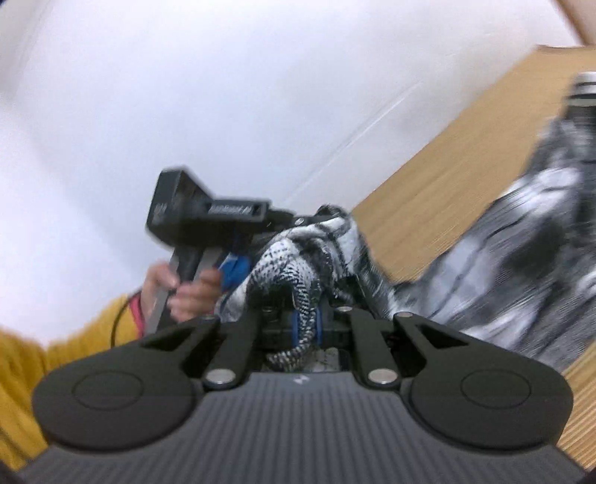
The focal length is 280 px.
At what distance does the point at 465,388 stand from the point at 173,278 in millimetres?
266

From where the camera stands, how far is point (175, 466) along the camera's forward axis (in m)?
0.03

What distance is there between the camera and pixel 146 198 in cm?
66.4

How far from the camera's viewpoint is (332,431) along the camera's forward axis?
0.04 meters

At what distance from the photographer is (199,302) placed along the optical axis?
262mm

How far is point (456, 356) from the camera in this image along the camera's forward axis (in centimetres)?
6.3

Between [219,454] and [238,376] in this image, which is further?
[238,376]

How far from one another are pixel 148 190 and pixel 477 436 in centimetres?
79.7

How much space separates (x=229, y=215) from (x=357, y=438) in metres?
0.21

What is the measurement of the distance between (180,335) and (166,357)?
1.7 cm

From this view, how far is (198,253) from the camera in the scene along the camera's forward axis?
0.27 meters

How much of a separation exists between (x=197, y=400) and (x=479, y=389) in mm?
65

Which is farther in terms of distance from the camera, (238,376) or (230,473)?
(238,376)

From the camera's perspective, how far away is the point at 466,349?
0.07 meters

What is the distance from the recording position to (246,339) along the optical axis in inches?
3.09

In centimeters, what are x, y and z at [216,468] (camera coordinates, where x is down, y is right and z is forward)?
(3.7, -1.5, 3.6)

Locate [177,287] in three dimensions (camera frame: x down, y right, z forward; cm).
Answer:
(3.3, -12.7, 25.6)

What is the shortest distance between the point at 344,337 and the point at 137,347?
68 mm

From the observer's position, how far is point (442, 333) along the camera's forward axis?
7.8 centimetres

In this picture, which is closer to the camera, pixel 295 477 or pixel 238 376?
pixel 295 477

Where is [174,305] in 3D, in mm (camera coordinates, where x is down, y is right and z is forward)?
(51, -130, 253)
